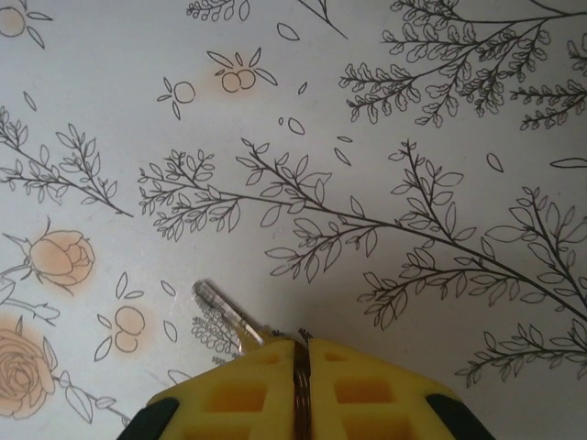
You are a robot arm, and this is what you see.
Let me check the distance from pixel <121, 265> to the key at <223, 310>. In cm, please. Digits only.
=> 3.1
Looking at this photo, what's the depth of the key at <223, 310> in cm? Digits only.
=> 9.7
I'd like the distance from the camera to pixel <462, 357>. In cm, please. Digits only.
=> 9.2
